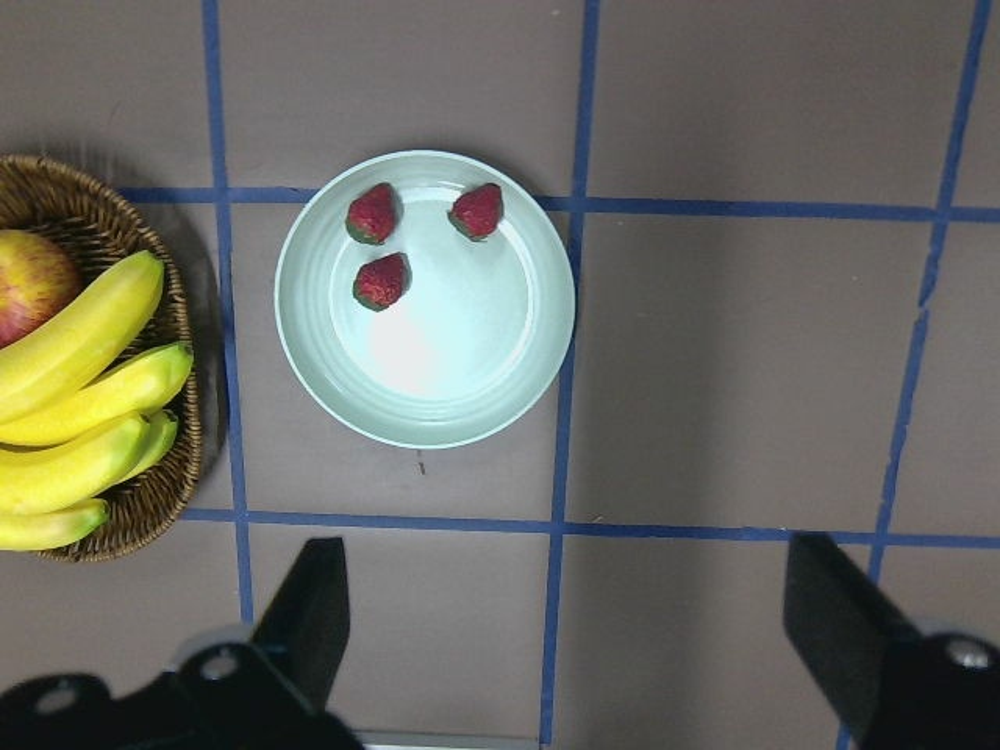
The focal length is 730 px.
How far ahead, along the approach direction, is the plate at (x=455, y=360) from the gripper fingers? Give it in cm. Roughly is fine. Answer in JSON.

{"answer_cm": 34}

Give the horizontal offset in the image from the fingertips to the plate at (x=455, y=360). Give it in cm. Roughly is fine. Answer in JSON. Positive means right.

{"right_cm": -6}

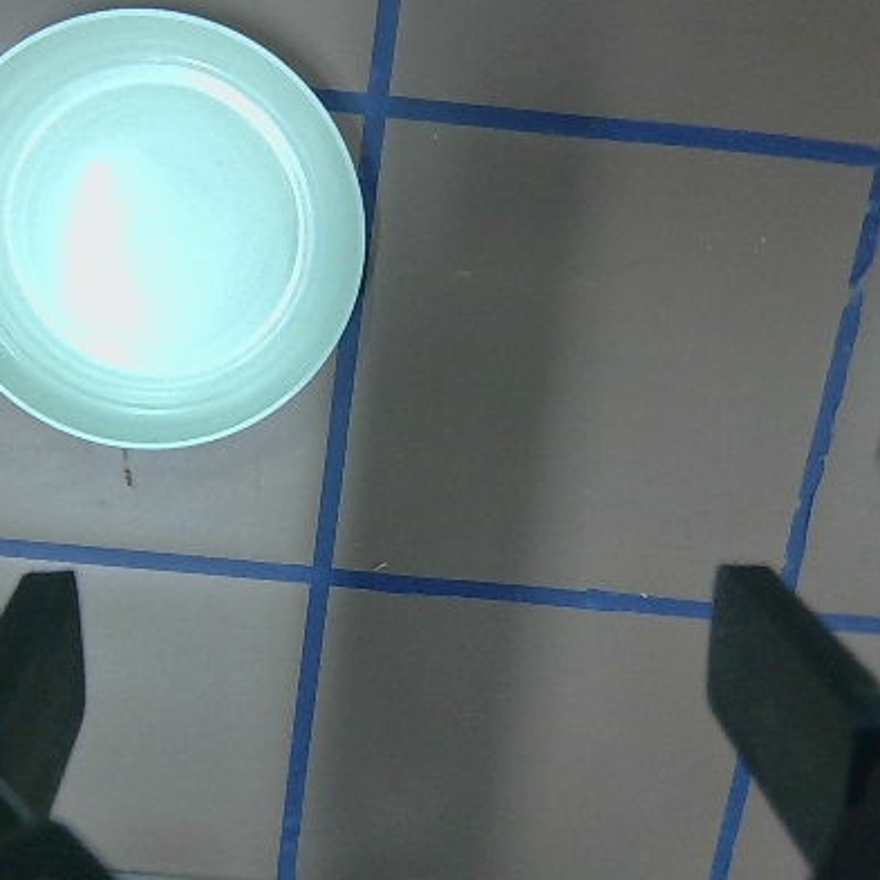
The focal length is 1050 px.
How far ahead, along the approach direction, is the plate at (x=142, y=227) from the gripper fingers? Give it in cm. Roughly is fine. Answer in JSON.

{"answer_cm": 33}

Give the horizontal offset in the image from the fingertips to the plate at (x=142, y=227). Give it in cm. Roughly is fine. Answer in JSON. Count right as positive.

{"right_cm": -10}

